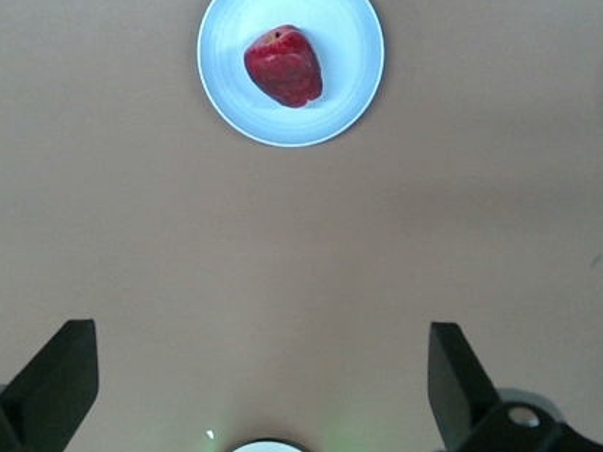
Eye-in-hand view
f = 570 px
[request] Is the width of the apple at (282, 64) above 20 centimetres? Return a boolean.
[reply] false
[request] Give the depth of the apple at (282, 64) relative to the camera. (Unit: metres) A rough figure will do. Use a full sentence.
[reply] The distance between the lens and the apple at (282, 64) is 0.55 metres.
